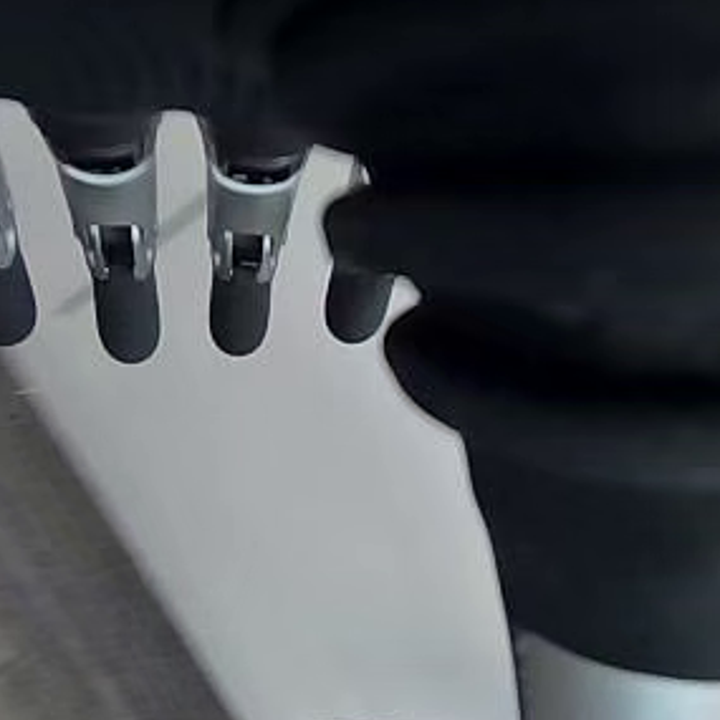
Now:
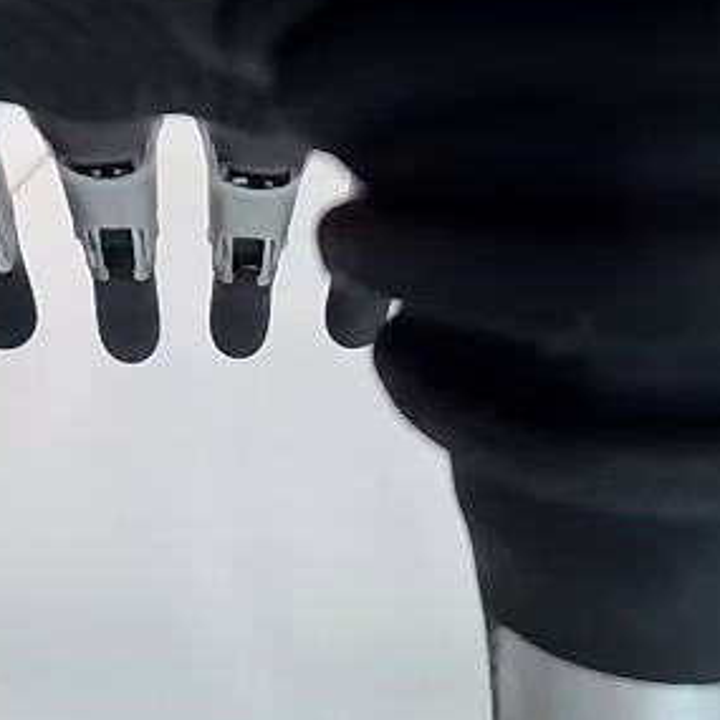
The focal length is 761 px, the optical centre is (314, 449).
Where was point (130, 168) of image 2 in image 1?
on the gripper
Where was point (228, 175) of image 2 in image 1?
on the gripper
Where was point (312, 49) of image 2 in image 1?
on the gripper
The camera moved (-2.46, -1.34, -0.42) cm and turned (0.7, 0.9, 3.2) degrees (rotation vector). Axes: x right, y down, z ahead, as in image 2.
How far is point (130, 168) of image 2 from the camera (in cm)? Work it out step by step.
Same point in image 1: it moves with the camera, so can't triangulate
Depth ≈ 14.5 cm
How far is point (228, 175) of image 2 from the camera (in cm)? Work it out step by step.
Same point in image 1: it moves with the camera, so can't triangulate
Depth ≈ 14.9 cm
